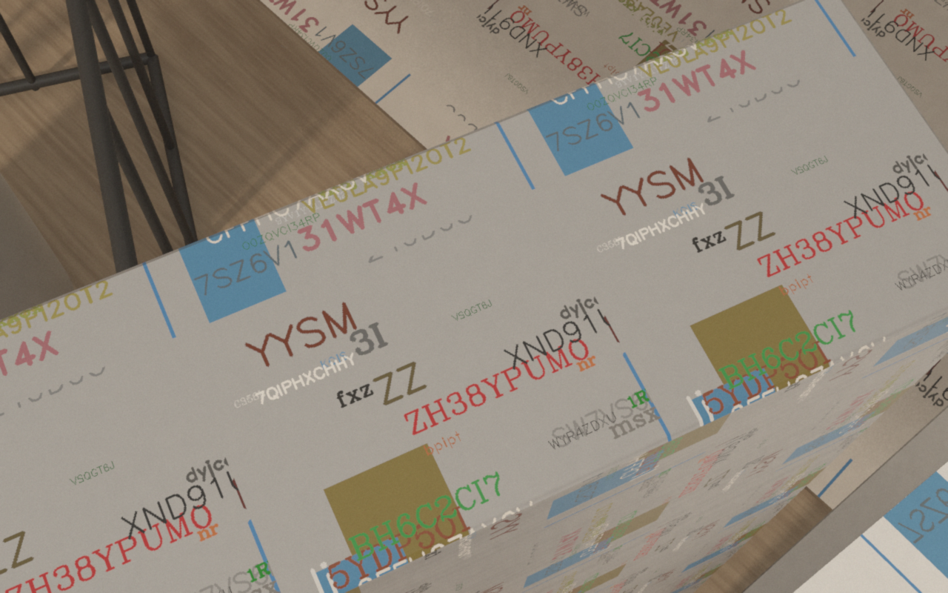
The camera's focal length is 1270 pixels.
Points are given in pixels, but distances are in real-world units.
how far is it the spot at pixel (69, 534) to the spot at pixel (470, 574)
63 millimeters

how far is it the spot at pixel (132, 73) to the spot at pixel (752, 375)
407 millimeters

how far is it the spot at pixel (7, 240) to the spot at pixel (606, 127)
271 millimeters

